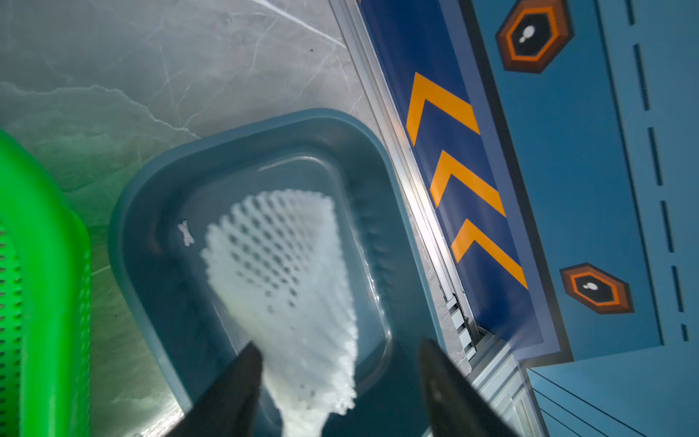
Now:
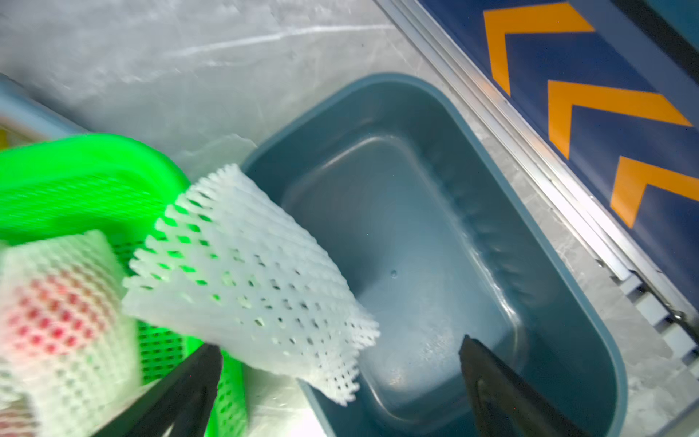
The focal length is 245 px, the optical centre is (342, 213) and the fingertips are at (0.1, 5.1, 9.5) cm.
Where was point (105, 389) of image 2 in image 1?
out of view
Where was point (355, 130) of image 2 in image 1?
[292, 145]
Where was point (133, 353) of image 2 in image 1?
out of view
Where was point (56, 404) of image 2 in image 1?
out of view
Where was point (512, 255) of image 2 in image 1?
[394, 271]
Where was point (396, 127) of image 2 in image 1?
[332, 154]
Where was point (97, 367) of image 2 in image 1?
out of view
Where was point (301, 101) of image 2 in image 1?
[229, 82]
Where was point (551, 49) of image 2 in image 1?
[451, 130]
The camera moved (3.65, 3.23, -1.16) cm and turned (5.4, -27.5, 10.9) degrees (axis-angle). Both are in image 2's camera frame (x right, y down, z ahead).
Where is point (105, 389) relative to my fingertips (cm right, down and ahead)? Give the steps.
In image 1: out of view, so can't triangulate
Depth ≈ 18.1 cm
Right of the camera ≈ -17.5 cm
Down from the camera ≈ 12.1 cm
Offset = (right, down, depth) − fingertips = (-17.5, 12.1, 18.1) − (0.1, 5.1, 9.5) = (-17.6, 7.0, 8.6) cm
Between the fingers? no
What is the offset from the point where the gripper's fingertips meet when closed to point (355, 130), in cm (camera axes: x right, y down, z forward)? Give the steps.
In image 1: (292, 145)
Lens distortion: small
Corrected for the turn = (292, 145) rotated by (-5.4, 27.5, -10.9) degrees = (401, 168)
Parallax in x = 401 − 355 = 46 px
Pixels from centre = 401 − 342 = 59 px
Depth = (focal length × move right − pixels from centre × move ahead) ÷ parallax = (245 × 3.65 − 59 × (-1.16)) ÷ 46 = (894.25 − (-68.44)) ÷ 46 = 962.69 ÷ 46 = 20.9 cm
Right of the camera ≈ 1.1 cm
Down from the camera ≈ -6.6 cm
Offset = (right, down, depth) − fingertips = (1.1, -6.6, 20.9) − (0.1, 5.1, 9.5) = (1.0, -11.7, 11.4) cm
Between the fingers? no
